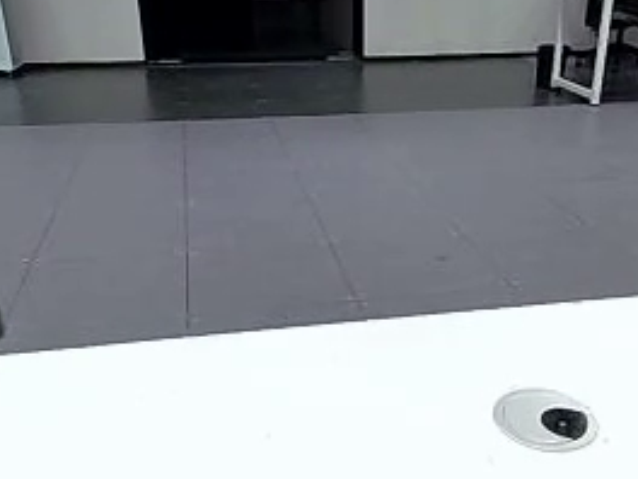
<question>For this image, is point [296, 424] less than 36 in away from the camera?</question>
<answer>Yes.</answer>
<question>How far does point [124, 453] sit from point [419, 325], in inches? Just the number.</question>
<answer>9.1</answer>
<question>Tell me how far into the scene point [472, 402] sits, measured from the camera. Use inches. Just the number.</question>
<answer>17.5</answer>
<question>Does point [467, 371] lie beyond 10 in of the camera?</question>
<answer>Yes.</answer>
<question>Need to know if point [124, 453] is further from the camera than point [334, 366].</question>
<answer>No.</answer>
